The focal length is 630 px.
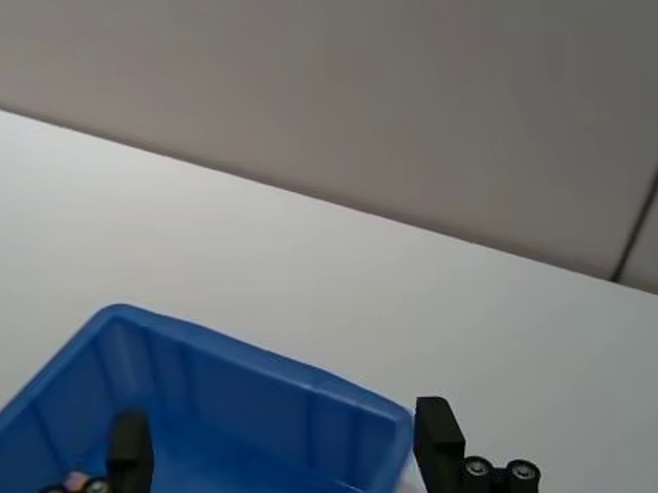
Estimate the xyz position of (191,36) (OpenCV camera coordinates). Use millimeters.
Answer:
(-115, -176, 522)

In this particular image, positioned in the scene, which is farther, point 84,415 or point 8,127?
point 8,127

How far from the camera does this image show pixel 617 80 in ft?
1.33

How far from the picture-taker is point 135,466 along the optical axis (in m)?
0.15

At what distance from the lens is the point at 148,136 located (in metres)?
0.61

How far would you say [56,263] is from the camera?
47.4 cm

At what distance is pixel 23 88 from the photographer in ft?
2.13

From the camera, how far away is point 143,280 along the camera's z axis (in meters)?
0.46

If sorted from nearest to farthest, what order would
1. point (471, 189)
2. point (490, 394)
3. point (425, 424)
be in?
point (425, 424)
point (490, 394)
point (471, 189)

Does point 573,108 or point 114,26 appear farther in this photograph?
point 114,26

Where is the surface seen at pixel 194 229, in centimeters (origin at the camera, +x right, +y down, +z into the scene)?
(-11.1, -1.4, 51.1)

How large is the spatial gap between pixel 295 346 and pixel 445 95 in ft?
0.68

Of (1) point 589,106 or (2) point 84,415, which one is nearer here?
(2) point 84,415

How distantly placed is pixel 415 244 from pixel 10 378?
1.019 feet

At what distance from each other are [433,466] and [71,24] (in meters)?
0.55

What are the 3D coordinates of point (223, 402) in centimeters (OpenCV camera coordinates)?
(-5.8, 8.6, 33.9)

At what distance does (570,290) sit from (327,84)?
23.6 centimetres

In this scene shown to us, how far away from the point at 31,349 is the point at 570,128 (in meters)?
0.39

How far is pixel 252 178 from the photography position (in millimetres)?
579

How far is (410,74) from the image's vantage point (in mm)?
460

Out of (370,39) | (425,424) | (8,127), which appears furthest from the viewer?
(8,127)

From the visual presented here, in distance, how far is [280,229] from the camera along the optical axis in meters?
0.51

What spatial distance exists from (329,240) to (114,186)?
8.07 inches
